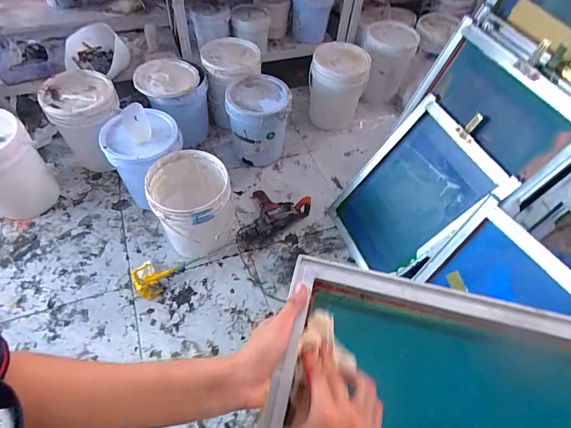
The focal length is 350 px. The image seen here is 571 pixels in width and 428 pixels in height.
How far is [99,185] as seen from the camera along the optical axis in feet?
5.906

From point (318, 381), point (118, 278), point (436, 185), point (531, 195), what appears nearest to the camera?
point (318, 381)

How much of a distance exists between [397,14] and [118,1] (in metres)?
1.820

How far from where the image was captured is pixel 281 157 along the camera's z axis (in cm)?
193.8

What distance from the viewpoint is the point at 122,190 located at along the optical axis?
68.67 inches

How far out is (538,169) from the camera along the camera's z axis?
978 millimetres

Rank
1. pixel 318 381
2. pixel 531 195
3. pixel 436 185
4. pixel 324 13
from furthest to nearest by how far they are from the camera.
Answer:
pixel 324 13 > pixel 436 185 > pixel 531 195 > pixel 318 381

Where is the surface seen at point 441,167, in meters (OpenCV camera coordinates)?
(0.567, -0.170, 1.263)

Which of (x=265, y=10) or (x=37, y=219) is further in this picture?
(x=265, y=10)

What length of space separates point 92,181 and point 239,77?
93.7 centimetres

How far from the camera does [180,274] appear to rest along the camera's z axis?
4.955 feet

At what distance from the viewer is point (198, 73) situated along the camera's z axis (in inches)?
71.37

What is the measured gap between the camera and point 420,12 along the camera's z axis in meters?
2.092

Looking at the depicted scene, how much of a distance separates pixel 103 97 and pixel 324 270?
1.643 m

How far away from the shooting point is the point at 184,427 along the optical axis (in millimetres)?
1183

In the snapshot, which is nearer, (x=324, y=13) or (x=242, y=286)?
(x=242, y=286)

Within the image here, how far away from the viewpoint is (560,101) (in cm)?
93.9

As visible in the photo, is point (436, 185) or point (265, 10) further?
point (265, 10)

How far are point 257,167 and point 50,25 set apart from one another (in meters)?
1.529

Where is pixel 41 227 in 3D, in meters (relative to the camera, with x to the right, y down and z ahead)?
(-1.133, 0.063, 1.611)

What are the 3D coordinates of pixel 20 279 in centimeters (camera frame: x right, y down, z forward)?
(-111.4, 27.7, 146.0)

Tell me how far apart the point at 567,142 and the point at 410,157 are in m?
0.518

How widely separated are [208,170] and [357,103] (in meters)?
0.929
